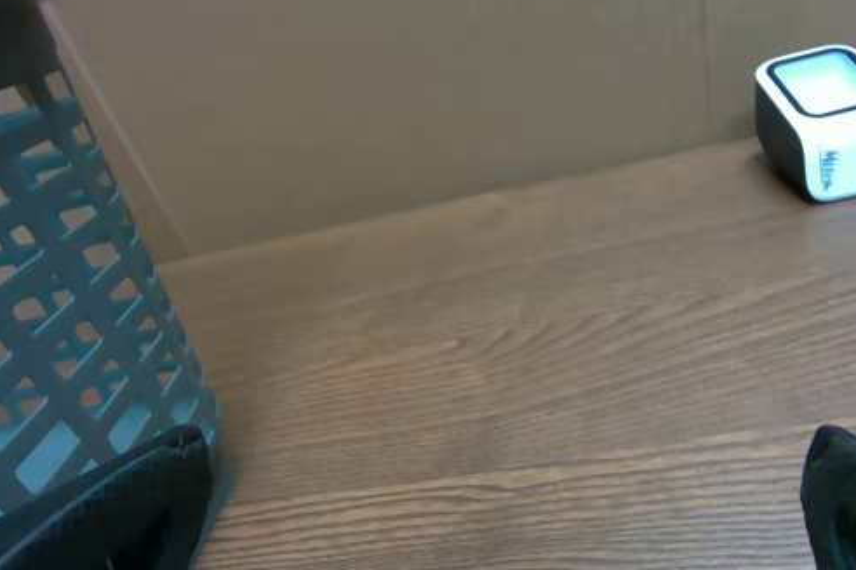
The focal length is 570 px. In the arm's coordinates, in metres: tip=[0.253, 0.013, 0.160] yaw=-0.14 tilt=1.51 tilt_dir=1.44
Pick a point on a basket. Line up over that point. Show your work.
Basket: pixel (42, 292)
Going straight down, the gripper lands: below the image
Gap right in the image ≈ -0.189 m
Gap up in the image ≈ 0.123 m
Image right, in the arm's axes = (cos(yaw), sin(yaw)) = (cos(-0.14), sin(-0.14)) = (0.990, -0.140)
Image up, in the arm's axes = (-sin(yaw), cos(yaw)) = (0.140, 0.990)
Move = gap right * image right + gap up * image up = -0.189 * (0.990, -0.140) + 0.123 * (0.140, 0.990) = (-0.170, 0.148) m
Target = tip + move = (0.253, 0.013) + (-0.170, 0.148) = (0.083, 0.161) m
Length of the move = sqrt((-0.170)^2 + 0.148^2) = 0.225 m
Lined up to begin with (within 0.02 m)? 0.225 >= 0.02, so no
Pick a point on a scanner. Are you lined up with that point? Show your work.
Scanner: pixel (839, 119)
Going straight down, the gripper lands: below the image
Gap right in the image ≈ 0.242 m
Gap up in the image ≈ 0.353 m
Image right, in the arm's axes = (cos(yaw), sin(yaw)) = (cos(-0.14), sin(-0.14)) = (0.990, -0.140)
Image up, in the arm's axes = (-sin(yaw), cos(yaw)) = (0.140, 0.990)
Move = gap right * image right + gap up * image up = 0.242 * (0.990, -0.140) + 0.353 * (0.140, 0.990) = (0.289, 0.316) m
Target = tip + move = (0.253, 0.013) + (0.289, 0.316) = (0.542, 0.329) m
Length of the move = sqrt(0.289^2 + 0.316^2) = 0.428 m
Lined up (within 0.02 m)? 0.428 >= 0.02, so no
